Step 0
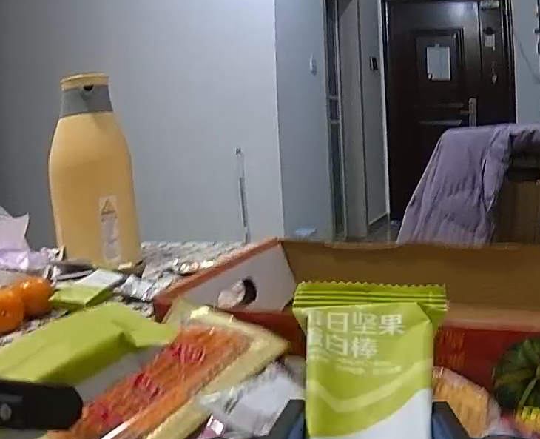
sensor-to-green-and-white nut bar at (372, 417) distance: 0.12 meters
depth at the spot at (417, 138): 4.81 meters
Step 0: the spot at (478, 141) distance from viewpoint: 1.30 meters
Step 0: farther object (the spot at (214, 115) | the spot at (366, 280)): The spot at (214, 115)
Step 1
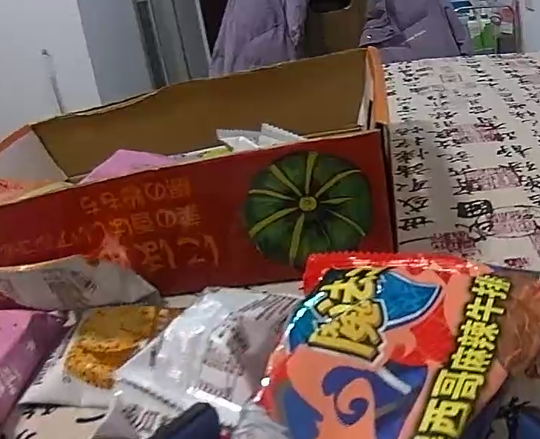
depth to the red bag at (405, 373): 0.13 meters
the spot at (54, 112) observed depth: 2.84 meters
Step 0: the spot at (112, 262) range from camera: 0.83 meters
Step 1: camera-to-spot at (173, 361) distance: 0.17 meters
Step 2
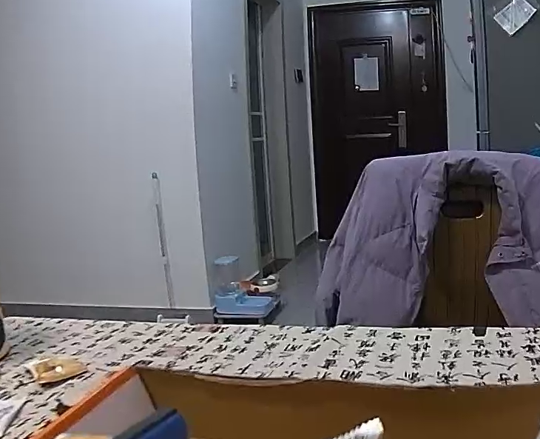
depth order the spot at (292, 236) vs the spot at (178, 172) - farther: The spot at (292, 236)
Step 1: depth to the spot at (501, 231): 0.27 meters
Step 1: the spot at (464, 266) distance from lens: 0.15 meters
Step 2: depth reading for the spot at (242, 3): 3.42 meters
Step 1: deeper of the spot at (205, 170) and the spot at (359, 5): The spot at (359, 5)
